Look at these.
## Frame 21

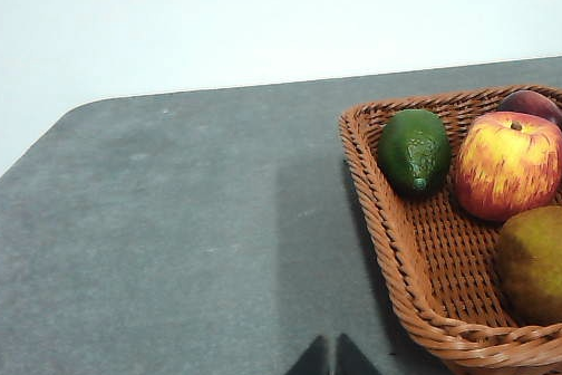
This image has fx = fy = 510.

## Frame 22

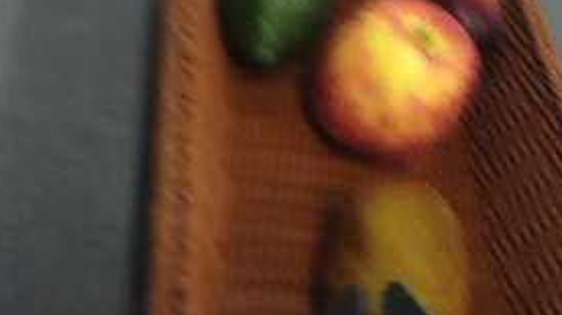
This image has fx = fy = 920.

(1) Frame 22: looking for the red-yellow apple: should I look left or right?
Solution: right
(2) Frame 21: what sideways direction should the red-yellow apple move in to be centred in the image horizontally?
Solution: left
